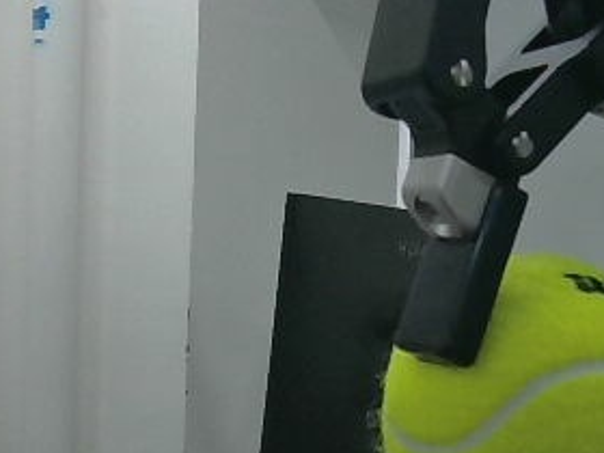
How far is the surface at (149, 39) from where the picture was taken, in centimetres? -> around 269.6cm
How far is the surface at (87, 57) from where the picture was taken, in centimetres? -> around 282.5cm
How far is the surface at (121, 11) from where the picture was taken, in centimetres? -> around 275.8cm
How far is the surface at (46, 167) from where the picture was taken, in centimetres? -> around 277.1cm
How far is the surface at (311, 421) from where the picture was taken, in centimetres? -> around 115.0cm
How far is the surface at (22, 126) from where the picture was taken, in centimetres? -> around 287.7cm
